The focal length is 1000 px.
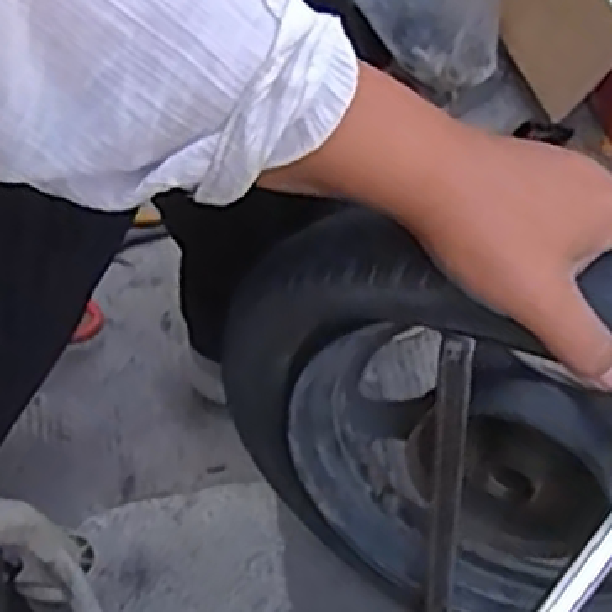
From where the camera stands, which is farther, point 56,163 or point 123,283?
point 123,283

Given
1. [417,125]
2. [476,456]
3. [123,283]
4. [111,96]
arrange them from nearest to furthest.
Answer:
1. [111,96]
2. [417,125]
3. [476,456]
4. [123,283]

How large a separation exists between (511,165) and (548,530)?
0.888 ft

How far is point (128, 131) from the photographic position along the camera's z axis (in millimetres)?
355

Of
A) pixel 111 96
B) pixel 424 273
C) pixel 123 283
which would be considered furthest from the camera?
pixel 123 283

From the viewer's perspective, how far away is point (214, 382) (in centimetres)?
76.6

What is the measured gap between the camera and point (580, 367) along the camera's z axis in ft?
1.30

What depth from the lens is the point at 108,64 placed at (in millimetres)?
343

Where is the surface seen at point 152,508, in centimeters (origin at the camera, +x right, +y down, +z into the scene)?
(-11.6, 15.3, 75.1)

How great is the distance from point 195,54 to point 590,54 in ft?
1.82

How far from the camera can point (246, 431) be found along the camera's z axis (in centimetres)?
61.5

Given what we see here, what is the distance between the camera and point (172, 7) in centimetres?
34.0

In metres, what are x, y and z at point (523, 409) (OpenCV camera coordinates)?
(0.115, 0.054, 0.517)

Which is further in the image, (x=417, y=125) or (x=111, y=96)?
(x=417, y=125)

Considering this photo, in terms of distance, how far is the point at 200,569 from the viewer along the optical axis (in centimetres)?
72.1

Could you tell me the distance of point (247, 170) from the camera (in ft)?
1.18

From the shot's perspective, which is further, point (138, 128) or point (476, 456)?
point (476, 456)

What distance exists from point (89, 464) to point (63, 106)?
0.48m

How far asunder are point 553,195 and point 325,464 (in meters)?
0.29

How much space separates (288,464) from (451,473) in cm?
11.2

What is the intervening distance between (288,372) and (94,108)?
23.1 cm

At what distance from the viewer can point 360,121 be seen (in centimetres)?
38.2

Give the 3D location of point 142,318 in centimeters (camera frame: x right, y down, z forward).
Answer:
(-13.7, 1.1, 84.4)
